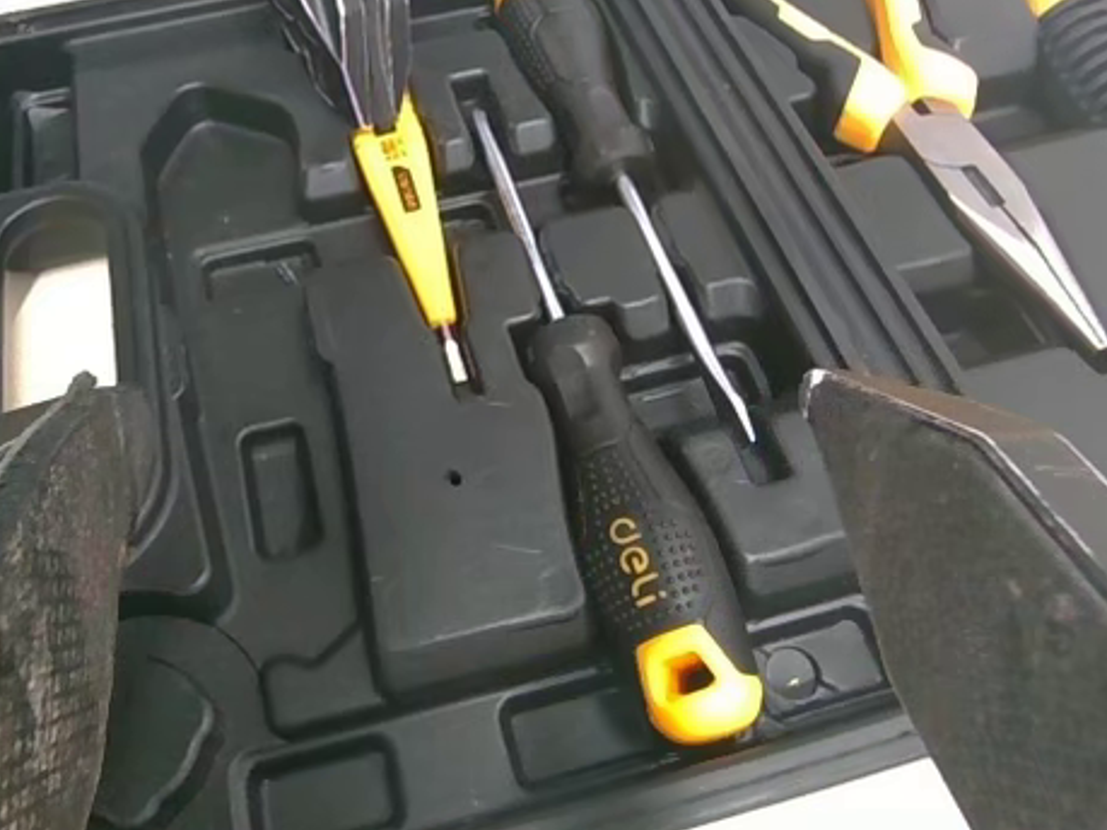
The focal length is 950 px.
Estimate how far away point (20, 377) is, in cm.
21.7
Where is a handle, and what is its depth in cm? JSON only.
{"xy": [654, 573], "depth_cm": 16.9}
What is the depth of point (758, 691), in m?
0.16
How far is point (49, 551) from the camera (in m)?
0.07
